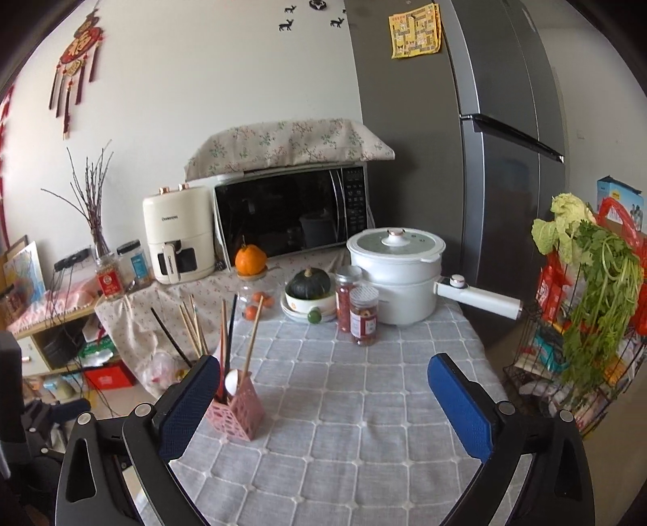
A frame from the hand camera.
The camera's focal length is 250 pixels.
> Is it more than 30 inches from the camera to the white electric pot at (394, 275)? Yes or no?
no
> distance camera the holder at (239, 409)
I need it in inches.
Roughly 11.9 inches.
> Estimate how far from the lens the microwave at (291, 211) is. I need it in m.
It's 0.676 meters away.
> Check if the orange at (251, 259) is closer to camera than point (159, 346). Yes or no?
yes
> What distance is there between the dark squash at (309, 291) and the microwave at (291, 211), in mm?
roughly 249 millimeters
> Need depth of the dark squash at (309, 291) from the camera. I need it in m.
That's 0.585 meters.
